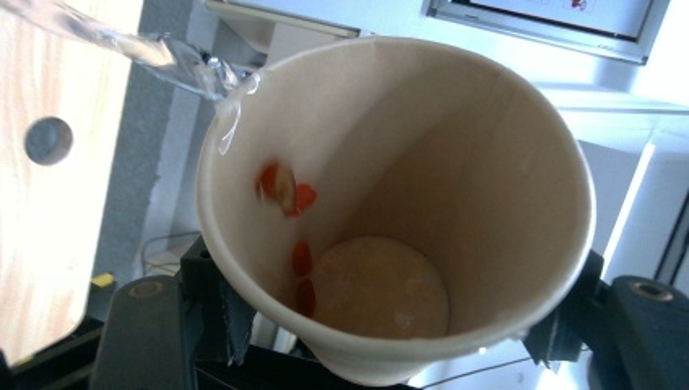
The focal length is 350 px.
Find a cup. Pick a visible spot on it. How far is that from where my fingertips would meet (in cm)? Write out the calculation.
Where the fingertips would meet: at (371, 215), depth ≈ 11.2 cm
Cup: at (390, 202), depth ≈ 15.3 cm
Forward = object depth - fingertip depth = 15.3 - 11.2 = 4.1 cm
Right of the fingertips ≈ 1.2 cm
Down from the fingertips ≈ -0.3 cm
Total distance = √(forward² + right² + down²) = √(4.1² + 1.2² + (-0.3)²) = 4.3 cm
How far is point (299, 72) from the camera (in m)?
0.090
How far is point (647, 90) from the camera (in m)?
1.317
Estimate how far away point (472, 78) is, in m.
0.091
